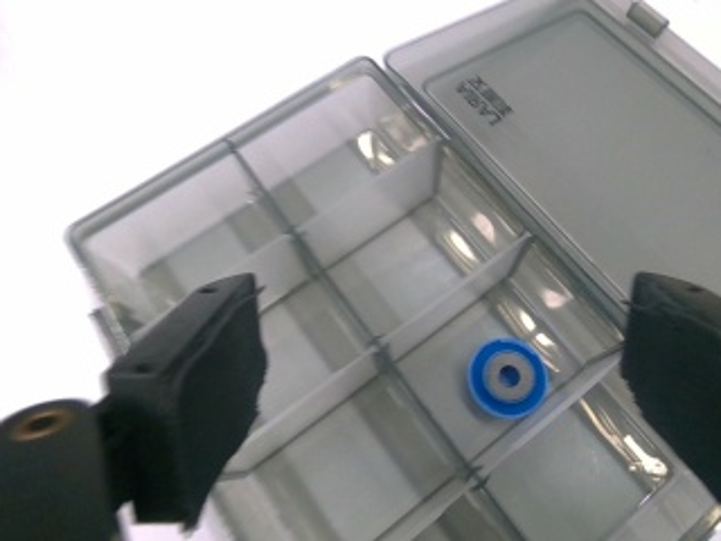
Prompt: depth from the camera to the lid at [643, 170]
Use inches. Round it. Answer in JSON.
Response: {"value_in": 8}

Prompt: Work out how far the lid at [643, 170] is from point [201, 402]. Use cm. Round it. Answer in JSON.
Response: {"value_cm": 21}

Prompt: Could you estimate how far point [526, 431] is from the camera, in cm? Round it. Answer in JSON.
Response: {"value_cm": 18}

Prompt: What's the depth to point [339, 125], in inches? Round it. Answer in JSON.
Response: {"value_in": 8}

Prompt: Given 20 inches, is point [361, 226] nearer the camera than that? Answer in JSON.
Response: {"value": true}

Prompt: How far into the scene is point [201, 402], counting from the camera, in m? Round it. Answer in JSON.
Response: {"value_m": 0.07}

